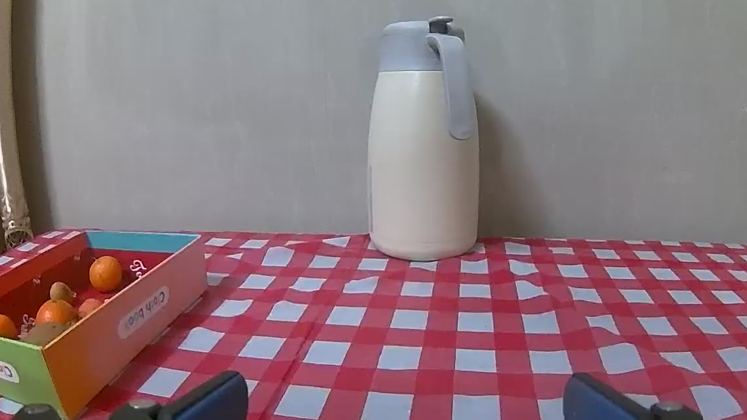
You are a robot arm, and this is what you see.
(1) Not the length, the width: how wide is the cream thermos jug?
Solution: 4.7 inches
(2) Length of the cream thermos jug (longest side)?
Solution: 10.2 inches
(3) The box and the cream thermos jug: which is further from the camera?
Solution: The cream thermos jug
